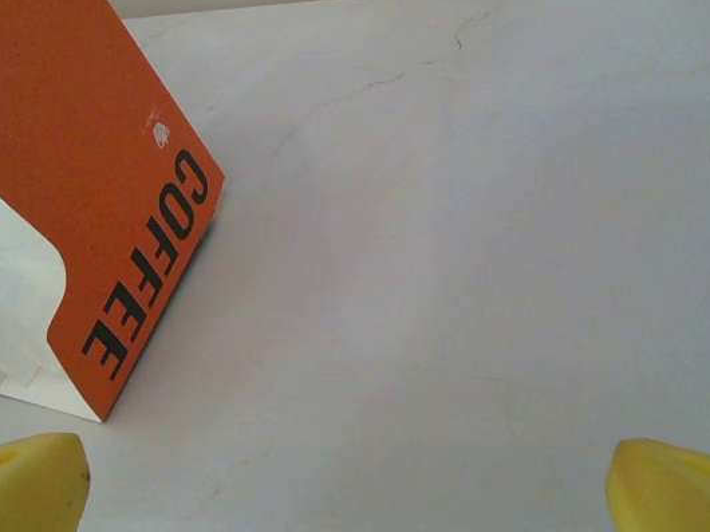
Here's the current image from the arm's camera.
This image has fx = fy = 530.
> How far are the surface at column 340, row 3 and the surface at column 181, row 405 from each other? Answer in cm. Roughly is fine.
A string stretched from the surface at column 340, row 3 to the surface at column 181, row 405 would measure 32 cm.
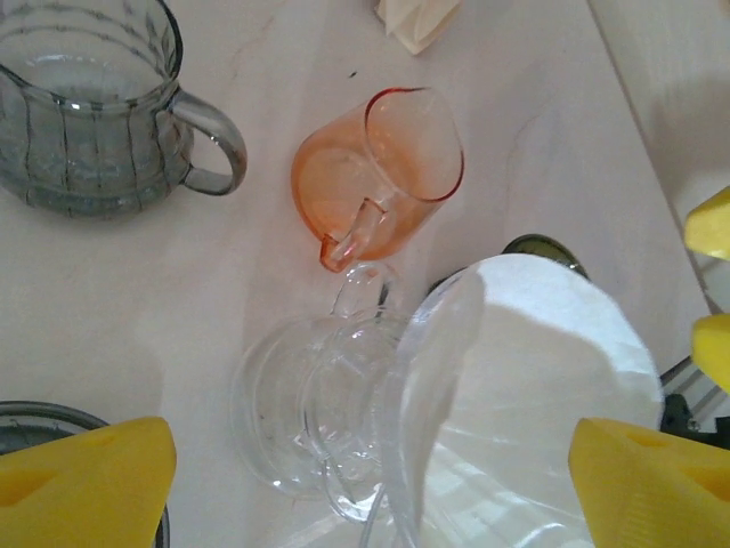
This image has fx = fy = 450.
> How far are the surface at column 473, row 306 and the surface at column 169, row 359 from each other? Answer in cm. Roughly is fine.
A string stretched from the surface at column 473, row 306 to the surface at column 169, row 359 would measure 18 cm.
